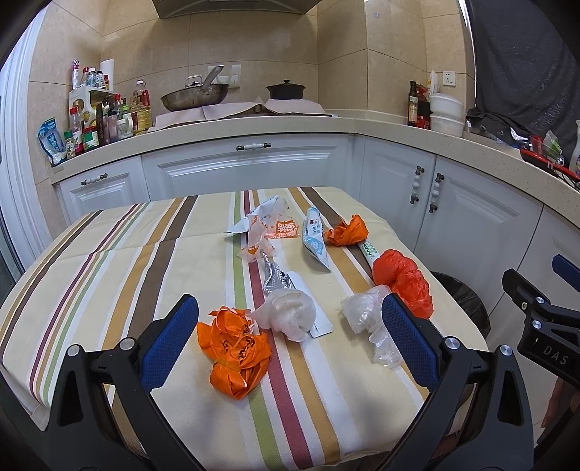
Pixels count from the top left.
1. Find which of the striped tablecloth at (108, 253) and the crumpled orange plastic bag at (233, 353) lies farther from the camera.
the striped tablecloth
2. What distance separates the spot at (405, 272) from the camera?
203 millimetres
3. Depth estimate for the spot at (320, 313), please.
211 millimetres
